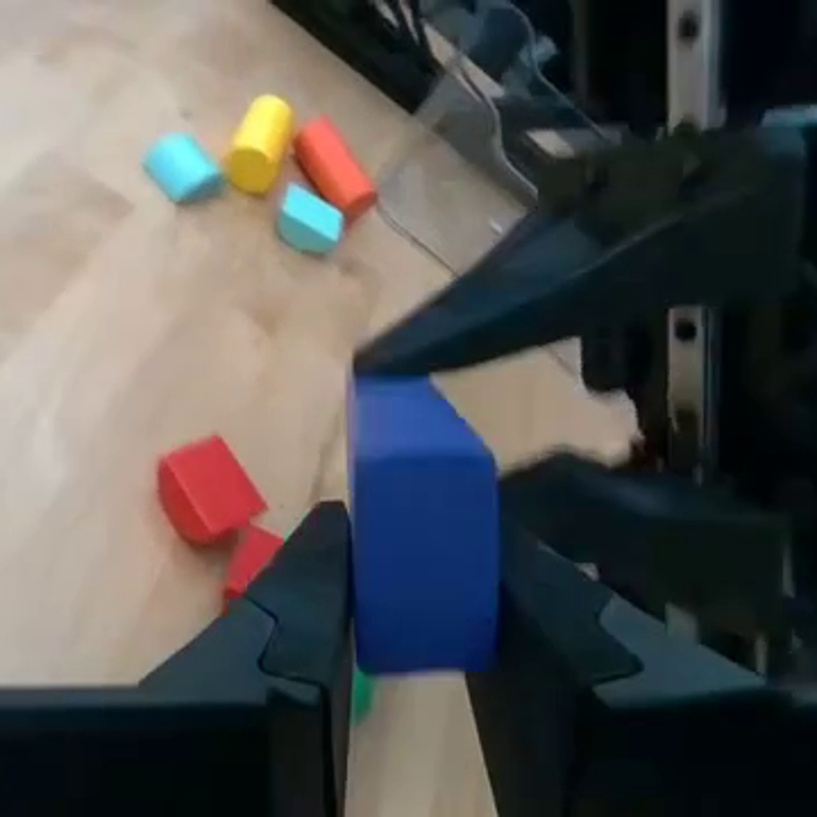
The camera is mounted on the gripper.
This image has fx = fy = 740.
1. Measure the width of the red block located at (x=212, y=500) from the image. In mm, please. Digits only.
35
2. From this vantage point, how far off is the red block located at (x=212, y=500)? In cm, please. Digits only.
28.3
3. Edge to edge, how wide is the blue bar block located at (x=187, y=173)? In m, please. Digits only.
0.035
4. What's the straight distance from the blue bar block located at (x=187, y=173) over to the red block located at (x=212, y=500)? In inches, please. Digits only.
7.4
